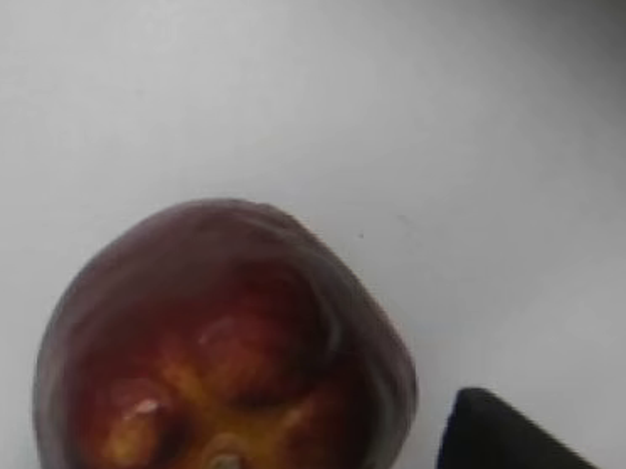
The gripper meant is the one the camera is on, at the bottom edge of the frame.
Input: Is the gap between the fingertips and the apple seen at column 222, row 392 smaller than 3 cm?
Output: yes
